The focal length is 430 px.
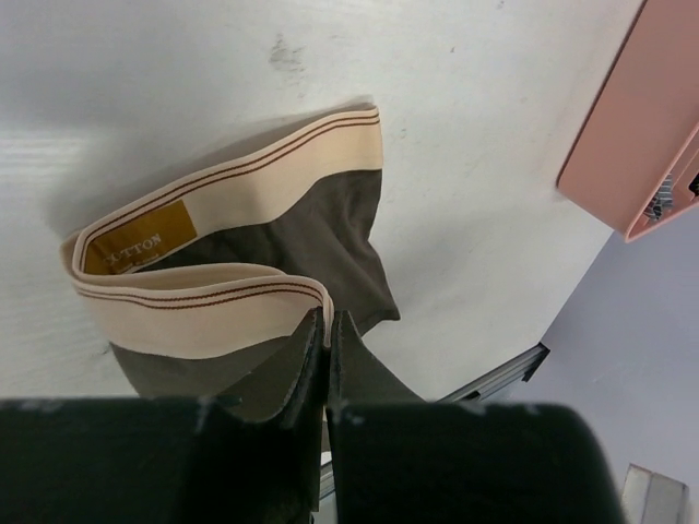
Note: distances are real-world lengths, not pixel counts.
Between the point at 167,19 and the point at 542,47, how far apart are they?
25.0 centimetres

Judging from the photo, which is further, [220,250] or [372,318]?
[372,318]

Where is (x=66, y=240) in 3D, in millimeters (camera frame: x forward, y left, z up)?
(167, 110, 9)

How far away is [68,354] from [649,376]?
2.714ft

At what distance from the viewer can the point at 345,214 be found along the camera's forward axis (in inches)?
10.47

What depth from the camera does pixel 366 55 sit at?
214 millimetres

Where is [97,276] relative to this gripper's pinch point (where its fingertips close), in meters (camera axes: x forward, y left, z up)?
(0.003, 0.084, 0.012)

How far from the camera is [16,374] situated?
20.2 centimetres

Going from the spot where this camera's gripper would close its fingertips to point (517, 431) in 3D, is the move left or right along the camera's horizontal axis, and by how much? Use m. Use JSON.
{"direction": "right", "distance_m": 0.018}

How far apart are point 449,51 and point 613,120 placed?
211mm

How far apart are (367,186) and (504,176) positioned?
16.0cm

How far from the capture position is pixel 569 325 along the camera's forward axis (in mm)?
800

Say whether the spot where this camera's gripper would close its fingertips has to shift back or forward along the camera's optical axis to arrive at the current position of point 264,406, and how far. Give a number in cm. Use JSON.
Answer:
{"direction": "back", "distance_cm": 8.0}

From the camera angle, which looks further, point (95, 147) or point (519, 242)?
point (519, 242)

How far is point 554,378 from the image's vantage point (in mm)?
844

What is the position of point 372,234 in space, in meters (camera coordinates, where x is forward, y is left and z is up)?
(0.303, -0.019, 0.021)

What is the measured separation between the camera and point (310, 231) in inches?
9.87

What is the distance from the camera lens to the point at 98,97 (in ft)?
0.515

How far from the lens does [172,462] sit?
30 millimetres

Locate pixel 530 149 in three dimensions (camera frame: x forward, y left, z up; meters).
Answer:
(0.362, -0.157, 0.098)

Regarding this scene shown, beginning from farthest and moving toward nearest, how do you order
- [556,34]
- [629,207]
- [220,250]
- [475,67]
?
1. [629,207]
2. [556,34]
3. [475,67]
4. [220,250]

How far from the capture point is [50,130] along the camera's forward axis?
0.506 ft

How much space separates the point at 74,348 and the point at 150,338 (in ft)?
0.261

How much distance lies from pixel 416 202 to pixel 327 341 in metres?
0.214

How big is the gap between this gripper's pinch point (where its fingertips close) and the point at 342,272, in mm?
141

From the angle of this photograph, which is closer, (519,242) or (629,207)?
(629,207)

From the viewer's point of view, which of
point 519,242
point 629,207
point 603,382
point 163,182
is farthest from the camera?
point 603,382
